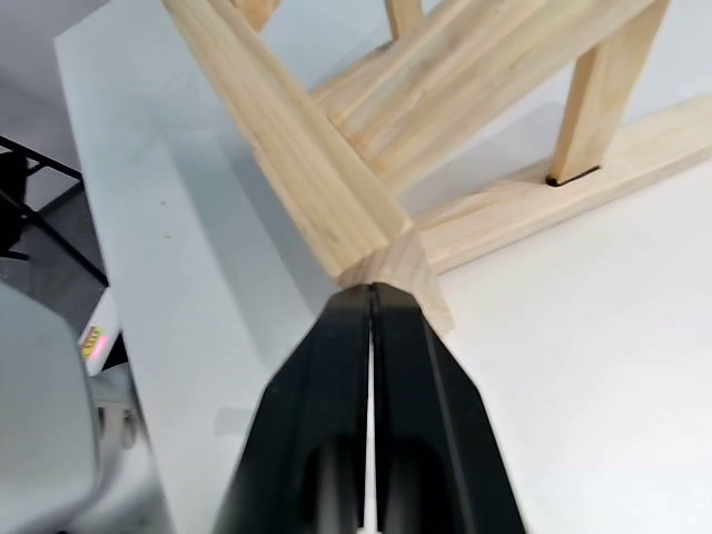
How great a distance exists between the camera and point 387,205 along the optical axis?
0.10 metres

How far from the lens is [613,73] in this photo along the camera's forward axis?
0.483 ft

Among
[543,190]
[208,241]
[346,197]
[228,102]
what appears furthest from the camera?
[208,241]

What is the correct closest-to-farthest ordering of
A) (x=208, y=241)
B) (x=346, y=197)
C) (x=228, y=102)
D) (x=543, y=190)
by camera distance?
1. (x=346, y=197)
2. (x=228, y=102)
3. (x=543, y=190)
4. (x=208, y=241)

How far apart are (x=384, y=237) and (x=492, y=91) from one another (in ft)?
0.23

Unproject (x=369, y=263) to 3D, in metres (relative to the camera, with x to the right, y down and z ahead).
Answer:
(0.003, -0.006, 0.104)

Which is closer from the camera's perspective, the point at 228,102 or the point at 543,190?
the point at 228,102

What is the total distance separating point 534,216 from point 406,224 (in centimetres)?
13.8

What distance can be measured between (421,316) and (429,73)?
94mm

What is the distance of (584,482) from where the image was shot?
0.16 m

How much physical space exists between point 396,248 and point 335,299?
0.03 metres

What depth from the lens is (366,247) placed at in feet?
0.33

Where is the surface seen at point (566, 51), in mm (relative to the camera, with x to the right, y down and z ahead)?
(73, -82, 119)

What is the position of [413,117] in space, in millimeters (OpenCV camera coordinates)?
(19, -60, 123)

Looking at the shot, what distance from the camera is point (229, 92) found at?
0.470 ft

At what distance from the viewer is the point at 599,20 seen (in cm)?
11.5

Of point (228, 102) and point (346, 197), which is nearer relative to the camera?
point (346, 197)

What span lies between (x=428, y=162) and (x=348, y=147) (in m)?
0.03

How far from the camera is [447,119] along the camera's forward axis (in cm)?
12.1

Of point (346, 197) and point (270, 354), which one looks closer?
point (346, 197)

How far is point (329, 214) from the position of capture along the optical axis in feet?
0.35

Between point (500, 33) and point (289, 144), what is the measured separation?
8.2 centimetres

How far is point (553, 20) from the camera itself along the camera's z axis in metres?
0.11
